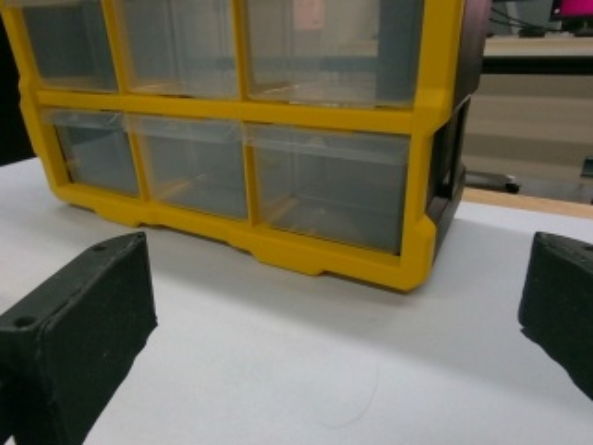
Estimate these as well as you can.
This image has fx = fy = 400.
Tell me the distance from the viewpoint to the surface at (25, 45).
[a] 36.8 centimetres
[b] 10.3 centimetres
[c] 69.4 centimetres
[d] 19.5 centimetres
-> [a]
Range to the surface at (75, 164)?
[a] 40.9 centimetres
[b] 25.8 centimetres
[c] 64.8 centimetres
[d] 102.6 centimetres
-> [a]
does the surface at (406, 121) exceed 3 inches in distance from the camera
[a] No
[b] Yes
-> [b]
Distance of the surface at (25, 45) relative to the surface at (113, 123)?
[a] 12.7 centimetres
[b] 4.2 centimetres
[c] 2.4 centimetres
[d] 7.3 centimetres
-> [a]
